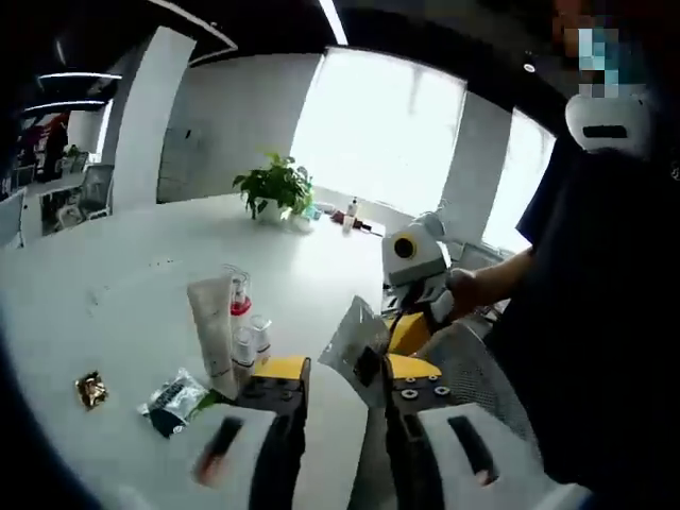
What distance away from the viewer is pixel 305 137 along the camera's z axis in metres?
2.315

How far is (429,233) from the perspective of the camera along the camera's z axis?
24.8cm

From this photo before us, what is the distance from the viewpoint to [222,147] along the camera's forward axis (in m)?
2.374

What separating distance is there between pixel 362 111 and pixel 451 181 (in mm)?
1247

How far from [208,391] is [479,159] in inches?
109.02

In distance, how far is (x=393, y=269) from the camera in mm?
254

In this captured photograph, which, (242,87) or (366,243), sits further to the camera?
(242,87)

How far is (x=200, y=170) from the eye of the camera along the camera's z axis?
2.487 metres

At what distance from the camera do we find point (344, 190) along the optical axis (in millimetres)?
2424

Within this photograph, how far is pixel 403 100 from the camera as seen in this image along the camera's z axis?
200.5 cm

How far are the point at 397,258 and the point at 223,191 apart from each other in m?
2.943

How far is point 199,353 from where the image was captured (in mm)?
292

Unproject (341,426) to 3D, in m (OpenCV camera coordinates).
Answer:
(-0.004, 0.252, 0.259)

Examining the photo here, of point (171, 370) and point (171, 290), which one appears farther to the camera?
point (171, 290)

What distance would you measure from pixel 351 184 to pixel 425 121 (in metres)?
1.128

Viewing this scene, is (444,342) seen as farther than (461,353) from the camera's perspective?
Yes

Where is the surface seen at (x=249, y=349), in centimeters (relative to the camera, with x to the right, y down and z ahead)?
(-11.3, 11.2, 23.3)

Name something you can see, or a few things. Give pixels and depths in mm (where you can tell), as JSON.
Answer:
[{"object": "small gold wrapper", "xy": [90, 388]}, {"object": "white tube", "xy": [208, 335], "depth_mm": 214}, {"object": "white table", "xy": [96, 287]}, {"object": "clear pump bottle", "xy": [239, 308]}, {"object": "potted plant", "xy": [275, 191], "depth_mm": 944}]
